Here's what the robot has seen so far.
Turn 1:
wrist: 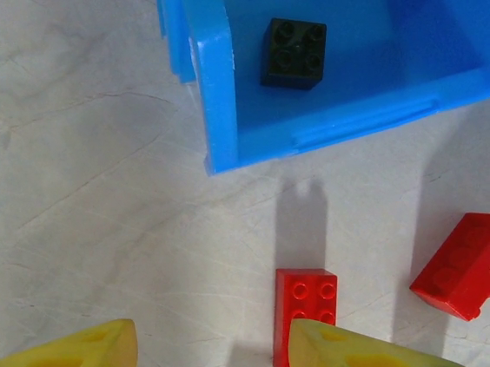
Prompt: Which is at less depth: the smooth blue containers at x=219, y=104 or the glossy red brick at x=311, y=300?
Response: The smooth blue containers

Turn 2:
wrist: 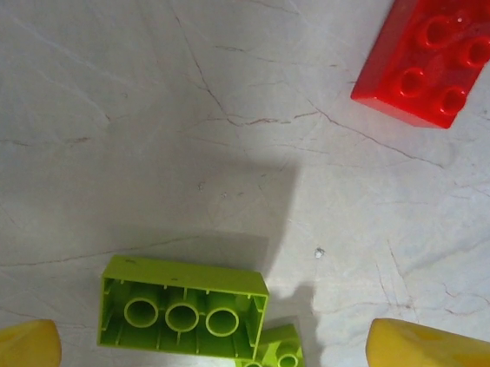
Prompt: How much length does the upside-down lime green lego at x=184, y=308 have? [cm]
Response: 6.2 cm

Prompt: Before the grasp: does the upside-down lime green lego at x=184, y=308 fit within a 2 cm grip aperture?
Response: No

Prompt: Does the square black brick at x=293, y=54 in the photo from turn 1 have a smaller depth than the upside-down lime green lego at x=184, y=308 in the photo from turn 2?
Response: No

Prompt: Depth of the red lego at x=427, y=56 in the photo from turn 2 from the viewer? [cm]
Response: 11.0 cm

